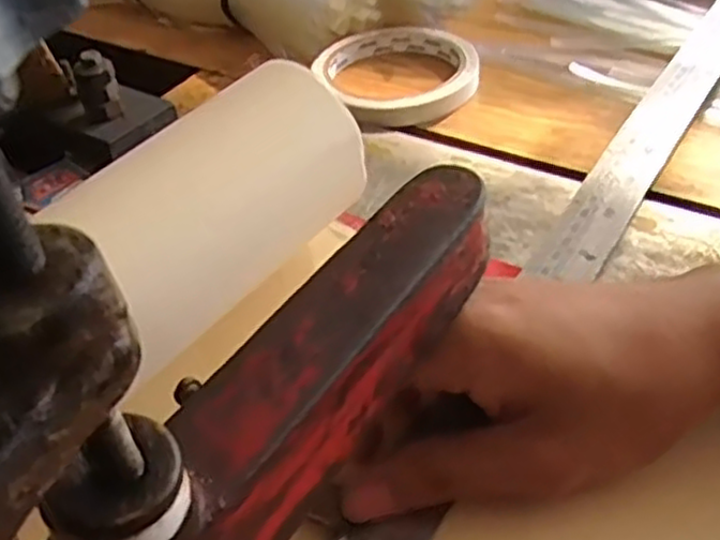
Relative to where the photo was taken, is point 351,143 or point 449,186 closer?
point 449,186

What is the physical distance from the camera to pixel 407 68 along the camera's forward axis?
0.465 m

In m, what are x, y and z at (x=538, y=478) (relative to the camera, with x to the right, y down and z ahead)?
(0.051, 0.060, 0.220)

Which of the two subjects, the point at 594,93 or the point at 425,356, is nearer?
the point at 425,356

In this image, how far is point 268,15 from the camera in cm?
47.2

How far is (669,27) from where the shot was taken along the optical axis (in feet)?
1.527

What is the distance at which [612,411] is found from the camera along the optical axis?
21.7 centimetres

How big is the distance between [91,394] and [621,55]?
1.370 feet

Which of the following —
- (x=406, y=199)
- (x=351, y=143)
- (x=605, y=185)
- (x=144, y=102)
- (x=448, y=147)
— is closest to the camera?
(x=406, y=199)

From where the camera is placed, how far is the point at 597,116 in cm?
40.7

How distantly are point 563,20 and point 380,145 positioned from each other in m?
0.172

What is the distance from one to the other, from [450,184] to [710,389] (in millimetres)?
97

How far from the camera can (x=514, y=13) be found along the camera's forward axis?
19.59 inches

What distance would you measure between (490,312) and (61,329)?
0.141m

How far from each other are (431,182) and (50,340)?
0.137 m

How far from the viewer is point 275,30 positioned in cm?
47.1

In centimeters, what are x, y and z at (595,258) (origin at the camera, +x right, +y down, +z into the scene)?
(9.6, -0.5, 31.3)

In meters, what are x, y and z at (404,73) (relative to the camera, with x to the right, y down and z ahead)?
(0.027, -0.119, 0.462)

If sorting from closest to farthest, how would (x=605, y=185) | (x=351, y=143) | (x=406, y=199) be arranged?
(x=406, y=199)
(x=351, y=143)
(x=605, y=185)

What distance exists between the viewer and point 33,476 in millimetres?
94

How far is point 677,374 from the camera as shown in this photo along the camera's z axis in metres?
0.219

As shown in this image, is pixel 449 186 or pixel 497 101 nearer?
pixel 449 186

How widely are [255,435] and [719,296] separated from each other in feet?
0.497
